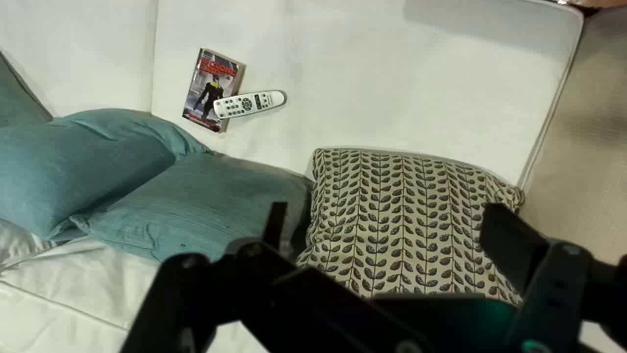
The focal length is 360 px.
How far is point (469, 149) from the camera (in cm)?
76.8
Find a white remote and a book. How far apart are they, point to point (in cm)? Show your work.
White remote: pixel (249, 104), depth ≈ 83.8 cm
Book: pixel (208, 83), depth ≈ 84.9 cm
Gap in the image plane ≈ 11.1 cm
Depth gap = 84.9 − 83.8 = 1.1 cm
Distance = √(gap in the image plane² + depth gap²) = √(11.1² + 1.1²) = 11.2 cm
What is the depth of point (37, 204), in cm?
62.7
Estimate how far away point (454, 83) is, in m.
0.743
